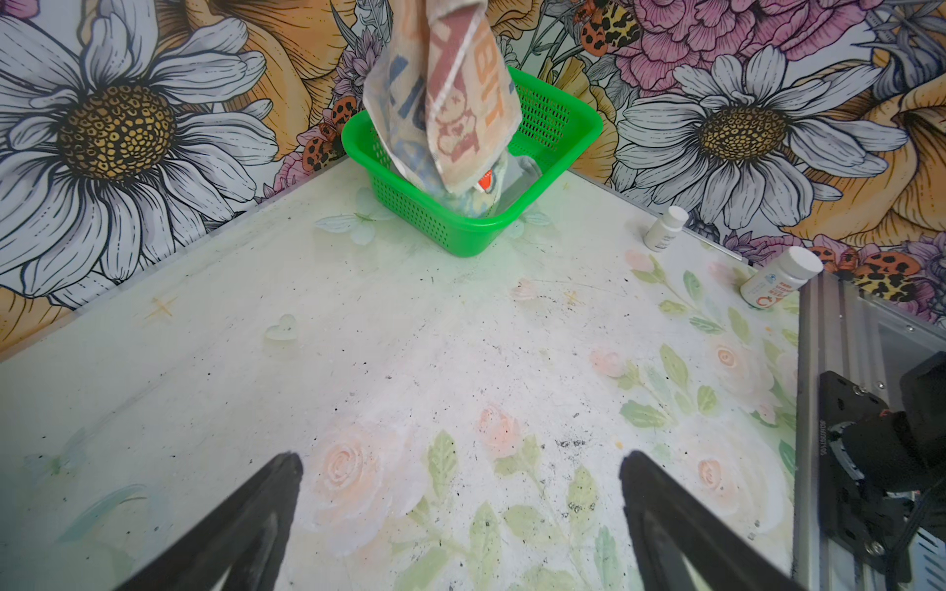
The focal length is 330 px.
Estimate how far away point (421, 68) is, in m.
0.319
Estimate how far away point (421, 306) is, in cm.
41.3
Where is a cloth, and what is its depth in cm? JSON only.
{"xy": [441, 99], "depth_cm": 31.5}
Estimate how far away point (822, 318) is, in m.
0.485
